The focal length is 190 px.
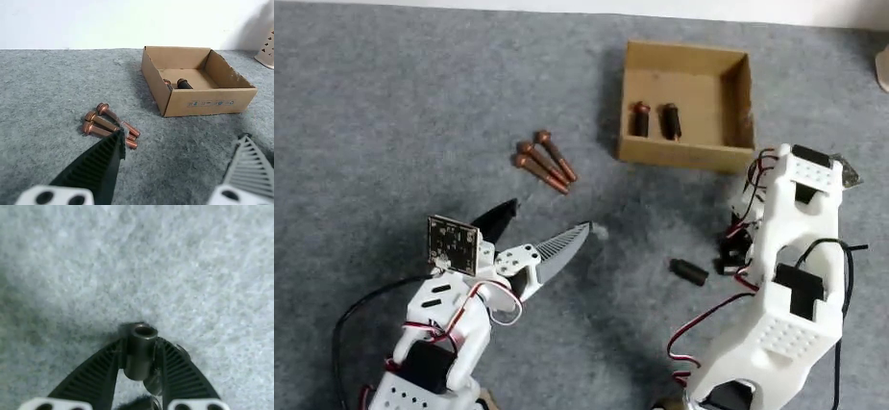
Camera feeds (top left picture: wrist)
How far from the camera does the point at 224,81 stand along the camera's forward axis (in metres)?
0.39

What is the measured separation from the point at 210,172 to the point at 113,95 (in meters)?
0.19

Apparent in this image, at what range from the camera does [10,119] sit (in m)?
0.26

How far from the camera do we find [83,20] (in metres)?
0.43

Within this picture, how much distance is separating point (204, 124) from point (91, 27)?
12.79 inches

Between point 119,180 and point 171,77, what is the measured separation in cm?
25.5

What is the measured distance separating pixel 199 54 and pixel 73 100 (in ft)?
0.93

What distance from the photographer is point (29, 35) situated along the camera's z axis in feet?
1.36

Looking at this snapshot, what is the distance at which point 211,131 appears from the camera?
0.969 ft

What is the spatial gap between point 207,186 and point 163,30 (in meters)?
0.39

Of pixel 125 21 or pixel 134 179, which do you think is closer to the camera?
pixel 134 179

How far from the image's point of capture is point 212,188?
0.727 feet

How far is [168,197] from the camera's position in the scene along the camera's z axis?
8.15 inches

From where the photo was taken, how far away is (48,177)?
206 mm

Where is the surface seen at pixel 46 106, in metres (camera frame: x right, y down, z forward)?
(-0.136, 0.006, 0.290)

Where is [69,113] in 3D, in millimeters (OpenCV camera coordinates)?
(-100, 16, 285)

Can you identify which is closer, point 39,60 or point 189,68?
point 39,60

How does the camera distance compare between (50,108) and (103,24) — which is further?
(103,24)

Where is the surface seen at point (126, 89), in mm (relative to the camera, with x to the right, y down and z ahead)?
(-20, -23, 350)

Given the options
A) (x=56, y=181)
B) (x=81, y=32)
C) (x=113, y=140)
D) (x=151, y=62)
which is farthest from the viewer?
(x=81, y=32)

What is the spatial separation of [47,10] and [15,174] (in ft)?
1.08

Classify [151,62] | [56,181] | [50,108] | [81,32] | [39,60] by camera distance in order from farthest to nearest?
[81,32] → [39,60] → [151,62] → [50,108] → [56,181]

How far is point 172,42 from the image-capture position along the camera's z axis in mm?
525
